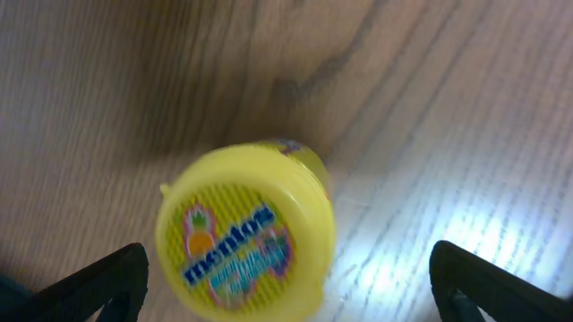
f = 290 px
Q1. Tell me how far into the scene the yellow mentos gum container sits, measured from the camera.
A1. 7.8cm

